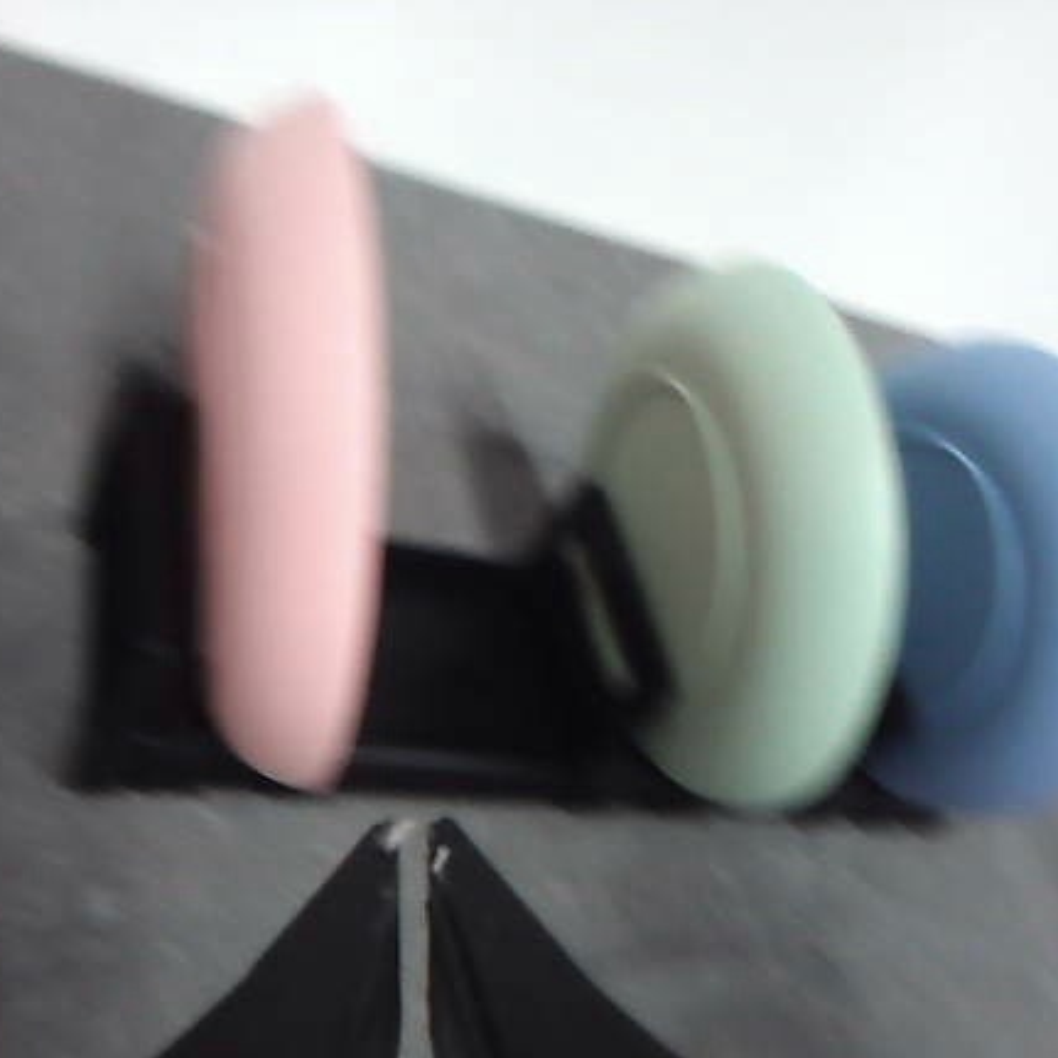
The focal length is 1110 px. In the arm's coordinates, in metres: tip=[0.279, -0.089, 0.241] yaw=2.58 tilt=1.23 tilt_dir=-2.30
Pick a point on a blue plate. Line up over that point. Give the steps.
Blue plate: pixel (1037, 632)
Where the gripper would land: below the picture
Gap right in the picture ≈ 0.265 m
Gap up in the picture ≈ 0.207 m
Picture right, in the arm's axes = (cos(yaw), sin(yaw)) = (cos(2.58), sin(2.58)) = (-0.846, 0.533)
Picture up, in the arm's axes = (-sin(yaw), cos(yaw)) = (-0.533, -0.846)
Move = gap right * picture right + gap up * picture up = 0.265 * (-0.846, 0.533) + 0.207 * (-0.533, -0.846) = (-0.335, -0.034) m
New position = tip + move = (0.279, -0.089) + (-0.335, -0.034) = (-0.056, -0.123) m
Distance to move = sqrt((-0.335)^2 + (-0.034)^2) = 0.337 m
Lined up before the move (within 0.02 m)? 0.337 >= 0.02, so no
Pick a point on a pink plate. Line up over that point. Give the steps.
Pink plate: pixel (288, 308)
Where the gripper would land: below the picture
Gap right in the picture ≈ -0.021 m
Gap up in the picture ≈ 0.148 m
Picture right, in the arm's axes = (cos(yaw), sin(yaw)) = (cos(2.58), sin(2.58)) = (-0.846, 0.533)
Picture up, in the arm's axes = (-sin(yaw), cos(yaw)) = (-0.533, -0.846)
Move = gap right * picture right + gap up * picture up = -0.021 * (-0.846, 0.533) + 0.148 * (-0.533, -0.846) = (-0.061, -0.136) m
New position = tip + move = (0.279, -0.089) + (-0.061, -0.136) = (0.218, -0.225) m
Distance to move = sqrt((-0.061)^2 + (-0.136)^2) = 0.149 m
Lined up before the move (within 0.02 m)? 0.149 >= 0.02, so no
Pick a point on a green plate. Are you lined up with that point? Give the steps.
Green plate: pixel (742, 465)
Where the gripper would land: below the picture
Gap right in the picture ≈ 0.128 m
Gap up in the picture ≈ 0.204 m
Picture right, in the arm's axes = (cos(yaw), sin(yaw)) = (cos(2.58), sin(2.58)) = (-0.846, 0.533)
Picture up, in the arm's axes = (-sin(yaw), cos(yaw)) = (-0.533, -0.846)
Move = gap right * picture right + gap up * picture up = 0.128 * (-0.846, 0.533) + 0.204 * (-0.533, -0.846) = (-0.217, -0.104) m
New position = tip + move = (0.279, -0.089) + (-0.217, -0.104) = (0.062, -0.193) m
Distance to move = sqrt((-0.217)^2 + (-0.104)^2) = 0.241 m
Lined up (within 0.02 m)? 0.241 >= 0.02, so no
